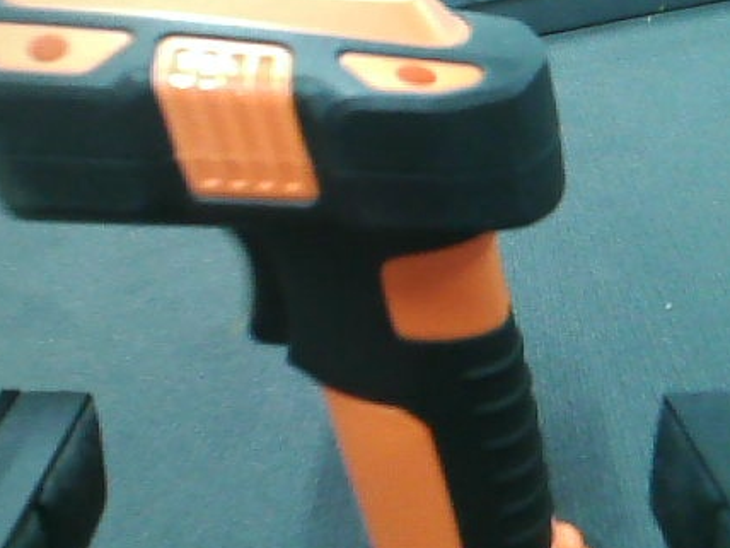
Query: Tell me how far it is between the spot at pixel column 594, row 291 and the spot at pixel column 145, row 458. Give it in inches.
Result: about 7.8 in
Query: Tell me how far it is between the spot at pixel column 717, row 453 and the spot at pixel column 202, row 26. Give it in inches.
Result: about 3.9 in
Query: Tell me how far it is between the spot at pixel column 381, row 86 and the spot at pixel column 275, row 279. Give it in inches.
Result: about 2.0 in
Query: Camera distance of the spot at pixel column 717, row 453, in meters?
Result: about 0.098 m
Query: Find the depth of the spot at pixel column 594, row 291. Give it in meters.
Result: about 0.363 m
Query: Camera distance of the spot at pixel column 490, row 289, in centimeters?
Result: about 15.9 cm
